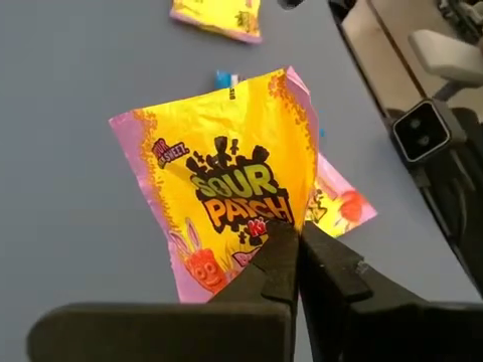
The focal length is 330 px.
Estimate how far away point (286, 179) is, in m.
0.10
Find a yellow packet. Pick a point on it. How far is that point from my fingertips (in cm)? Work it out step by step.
Where the fingertips would meet: pixel (295, 241), depth ≈ 11.0 cm
Yellow packet: pixel (225, 16), depth ≈ 27.8 cm
Forward = object depth − fingertip depth = 27.8 − 11.0 = 16.8 cm
Right of the fingertips ≈ -4.4 cm
Down from the fingertips ≈ -16.3 cm
Straight-line distance = √(forward² + right² + down²) = √(16.8² + (-4.4)² + (-16.3)²) = 23.8 cm
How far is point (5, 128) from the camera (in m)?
0.17
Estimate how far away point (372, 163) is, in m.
0.28
